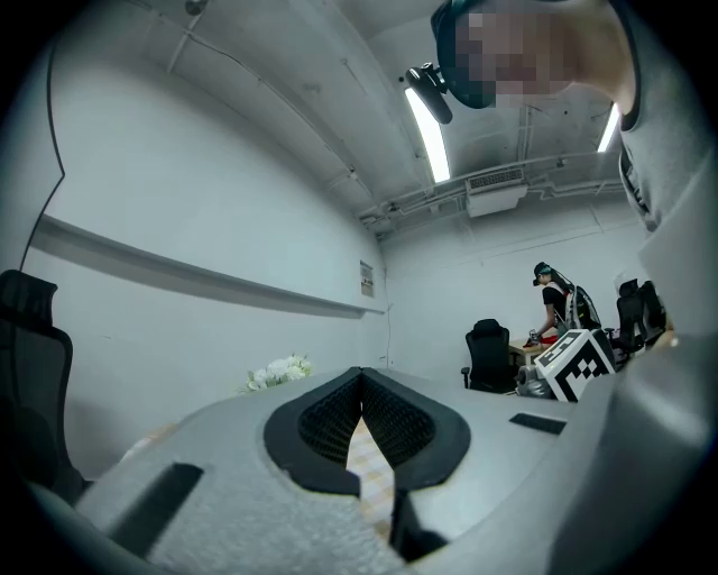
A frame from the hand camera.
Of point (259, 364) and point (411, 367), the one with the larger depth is point (411, 367).
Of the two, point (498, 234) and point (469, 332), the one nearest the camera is point (469, 332).
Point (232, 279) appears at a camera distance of 3 feet.
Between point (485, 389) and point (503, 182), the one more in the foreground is point (485, 389).
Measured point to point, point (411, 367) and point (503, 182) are 10 feet apart.
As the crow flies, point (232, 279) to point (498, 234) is 12 feet.
